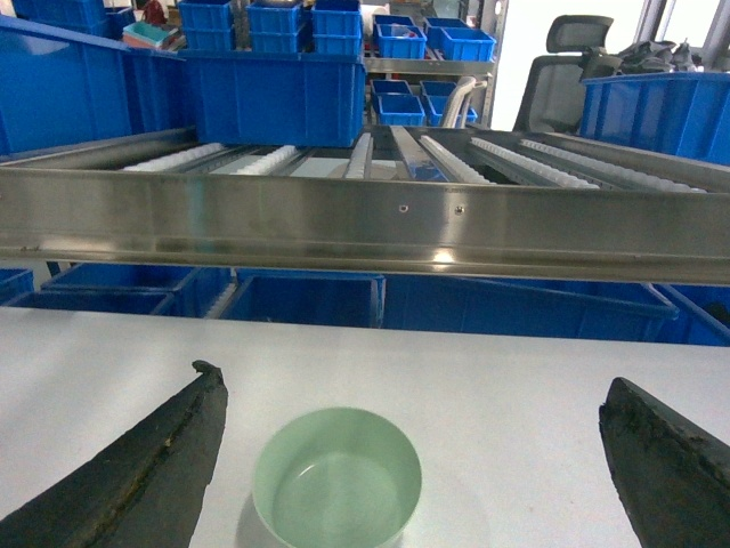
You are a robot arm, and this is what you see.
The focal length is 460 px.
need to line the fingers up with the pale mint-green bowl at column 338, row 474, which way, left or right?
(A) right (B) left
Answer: B
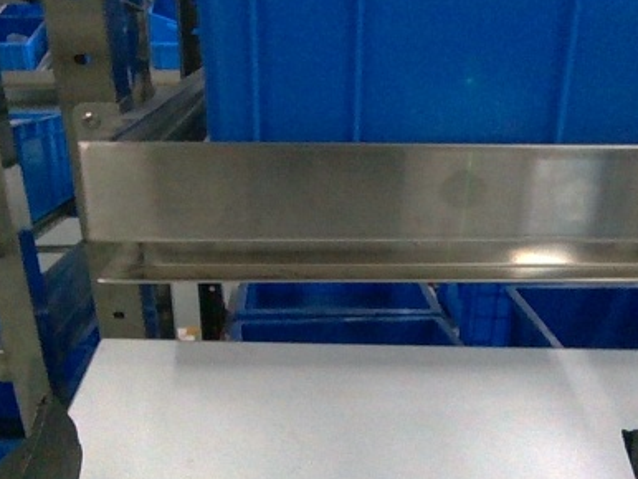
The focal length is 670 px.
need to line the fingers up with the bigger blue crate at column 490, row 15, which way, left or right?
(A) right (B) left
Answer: A
